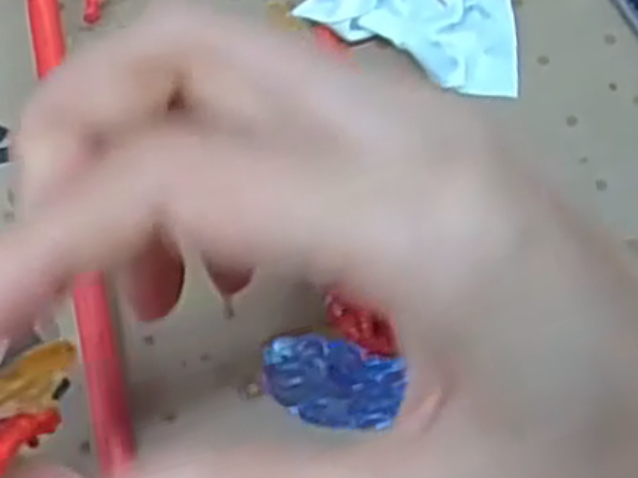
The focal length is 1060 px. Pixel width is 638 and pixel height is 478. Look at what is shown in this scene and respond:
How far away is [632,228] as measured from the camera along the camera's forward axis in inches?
10.51

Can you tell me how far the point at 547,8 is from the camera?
0.293 metres

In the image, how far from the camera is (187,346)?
266 millimetres

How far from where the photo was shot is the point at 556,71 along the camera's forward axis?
0.285 meters

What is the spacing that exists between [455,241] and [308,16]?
0.160m

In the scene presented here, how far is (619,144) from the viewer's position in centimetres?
27.6

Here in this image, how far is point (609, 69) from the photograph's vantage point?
283mm

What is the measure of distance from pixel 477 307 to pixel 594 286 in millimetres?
29

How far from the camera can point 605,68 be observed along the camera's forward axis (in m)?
0.284

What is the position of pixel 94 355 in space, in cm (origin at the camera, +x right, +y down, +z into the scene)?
(-5.1, 2.6, 25.6)

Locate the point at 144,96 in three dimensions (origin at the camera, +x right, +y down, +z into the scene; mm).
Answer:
(-26, -22, 166)

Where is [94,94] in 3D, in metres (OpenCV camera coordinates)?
(-0.034, -0.022, 0.166)

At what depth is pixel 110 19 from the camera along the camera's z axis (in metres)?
0.301

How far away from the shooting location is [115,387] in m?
0.254
